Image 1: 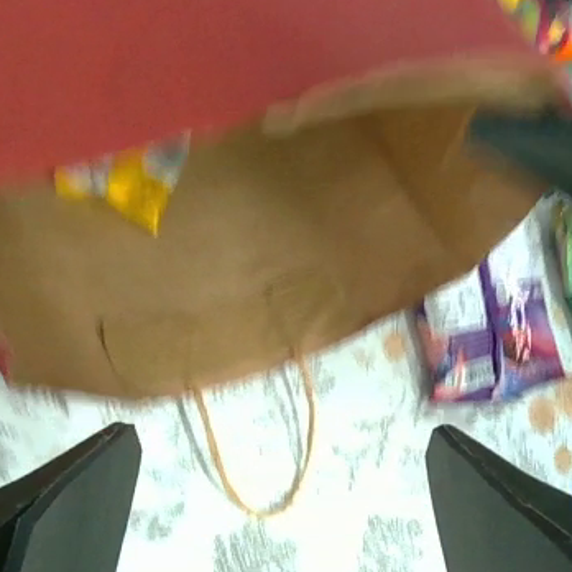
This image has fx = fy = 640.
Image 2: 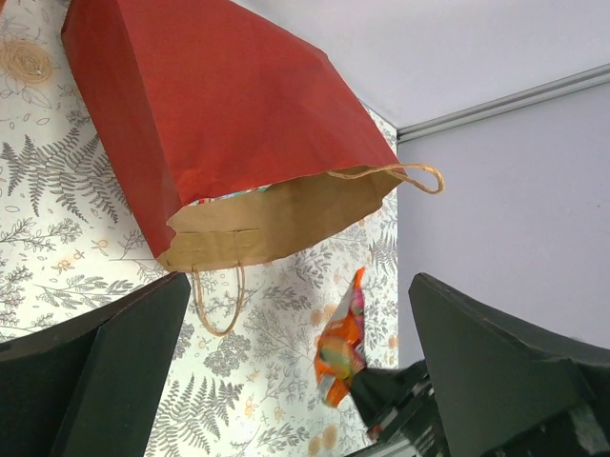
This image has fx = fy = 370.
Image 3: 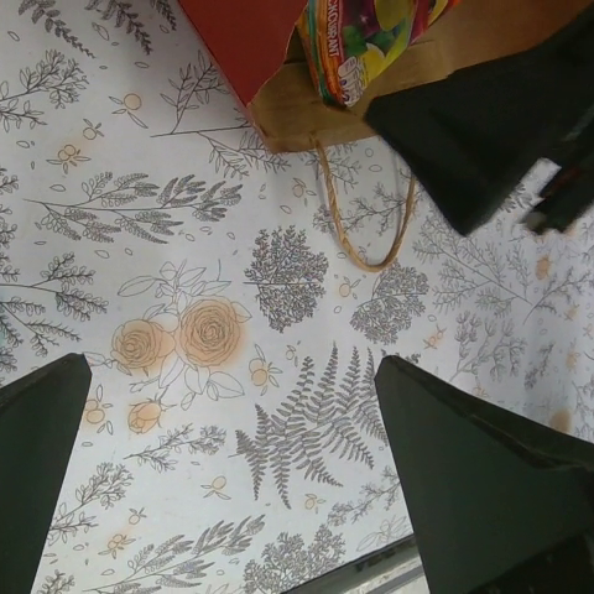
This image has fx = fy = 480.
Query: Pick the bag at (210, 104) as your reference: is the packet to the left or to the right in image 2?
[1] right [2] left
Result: 1
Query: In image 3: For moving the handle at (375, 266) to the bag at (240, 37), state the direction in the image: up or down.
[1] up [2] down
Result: 1
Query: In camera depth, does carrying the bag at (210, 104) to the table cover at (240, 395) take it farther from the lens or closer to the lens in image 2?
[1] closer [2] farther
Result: 2
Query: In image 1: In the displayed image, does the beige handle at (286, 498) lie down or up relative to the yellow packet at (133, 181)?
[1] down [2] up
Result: 1
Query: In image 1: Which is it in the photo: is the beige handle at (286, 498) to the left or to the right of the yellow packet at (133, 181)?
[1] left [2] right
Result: 2
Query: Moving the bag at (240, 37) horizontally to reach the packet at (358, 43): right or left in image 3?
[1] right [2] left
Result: 1
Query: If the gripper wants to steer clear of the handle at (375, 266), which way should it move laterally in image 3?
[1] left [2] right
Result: 1
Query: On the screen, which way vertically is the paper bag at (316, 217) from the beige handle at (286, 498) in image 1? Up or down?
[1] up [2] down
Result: 1
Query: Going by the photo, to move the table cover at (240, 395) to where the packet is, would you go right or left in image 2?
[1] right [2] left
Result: 1
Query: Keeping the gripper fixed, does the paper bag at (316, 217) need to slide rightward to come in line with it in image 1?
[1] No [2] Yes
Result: 1
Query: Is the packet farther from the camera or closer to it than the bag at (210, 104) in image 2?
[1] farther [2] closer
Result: 1
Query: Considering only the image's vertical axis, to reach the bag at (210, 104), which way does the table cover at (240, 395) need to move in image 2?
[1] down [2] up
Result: 2
